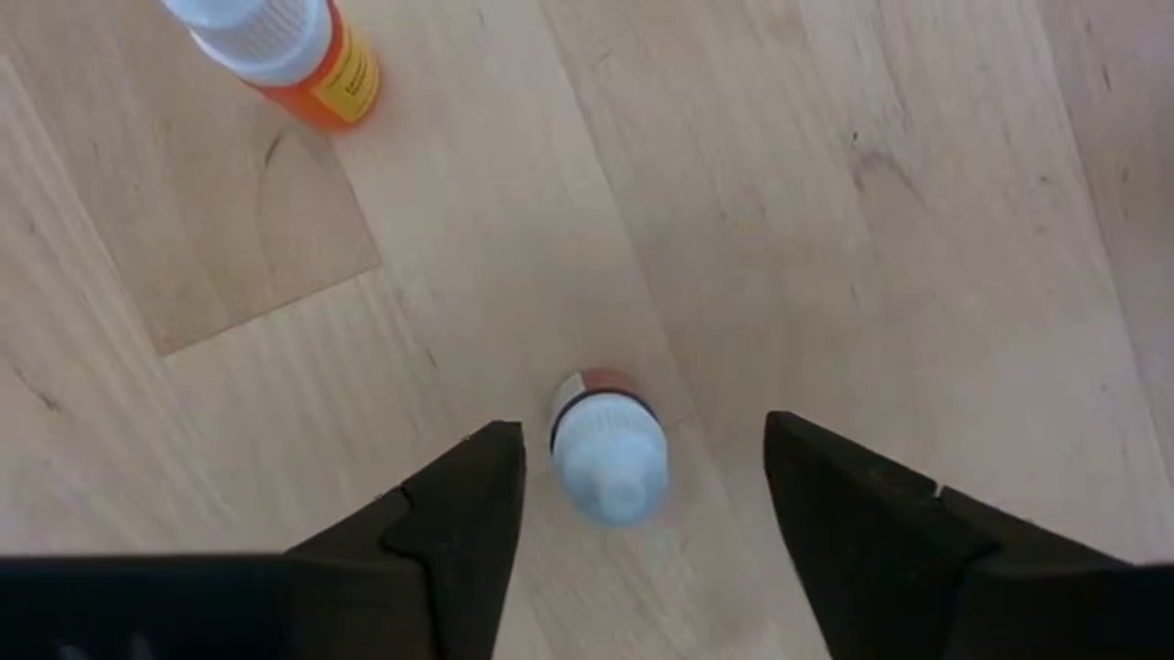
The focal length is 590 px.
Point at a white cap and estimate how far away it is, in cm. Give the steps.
Position in the image: (609, 450)
Edges: (610, 395), (610, 525)
Span in pixels = 525 - 395 = 130 px
True span ≈ 1.9 cm
Depth = focal length * true span / span in pixels = 590 * 1.9 / 130 = 8.6 cm
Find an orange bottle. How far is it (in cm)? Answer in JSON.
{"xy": [276, 44], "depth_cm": 7.7}
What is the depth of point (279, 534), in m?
0.117
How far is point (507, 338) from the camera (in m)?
0.117
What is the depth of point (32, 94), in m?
0.108
